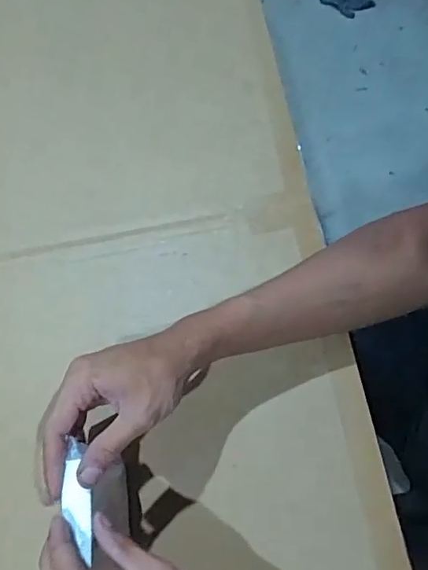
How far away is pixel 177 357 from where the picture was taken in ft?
1.263

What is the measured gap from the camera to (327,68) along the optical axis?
155.8cm

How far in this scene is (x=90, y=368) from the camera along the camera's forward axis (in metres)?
0.369

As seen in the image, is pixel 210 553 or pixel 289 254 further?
pixel 289 254

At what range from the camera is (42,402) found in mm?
491

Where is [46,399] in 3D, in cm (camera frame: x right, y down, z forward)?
(-16.1, 11.0, 49.3)

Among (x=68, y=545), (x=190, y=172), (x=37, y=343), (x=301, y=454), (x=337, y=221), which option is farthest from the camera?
(x=337, y=221)

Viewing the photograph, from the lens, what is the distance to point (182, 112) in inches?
23.45

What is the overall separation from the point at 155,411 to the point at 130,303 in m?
0.179

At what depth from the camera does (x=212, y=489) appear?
433 mm

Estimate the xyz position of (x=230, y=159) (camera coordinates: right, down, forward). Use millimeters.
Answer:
(18, -136, 570)

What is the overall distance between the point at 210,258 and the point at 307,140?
40.62 inches

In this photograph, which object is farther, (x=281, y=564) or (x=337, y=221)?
(x=337, y=221)

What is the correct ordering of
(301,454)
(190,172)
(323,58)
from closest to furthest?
(301,454) < (190,172) < (323,58)

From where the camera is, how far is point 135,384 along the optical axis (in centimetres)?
37.0

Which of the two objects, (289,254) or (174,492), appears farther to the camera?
(289,254)

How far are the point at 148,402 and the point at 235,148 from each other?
0.322m

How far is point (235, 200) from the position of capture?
54.8 centimetres

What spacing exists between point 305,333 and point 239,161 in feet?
0.747

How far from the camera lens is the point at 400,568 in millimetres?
396

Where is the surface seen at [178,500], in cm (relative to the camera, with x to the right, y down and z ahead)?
(-2.9, 18.2, 42.9)

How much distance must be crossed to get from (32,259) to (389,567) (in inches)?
17.18

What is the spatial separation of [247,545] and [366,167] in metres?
1.198
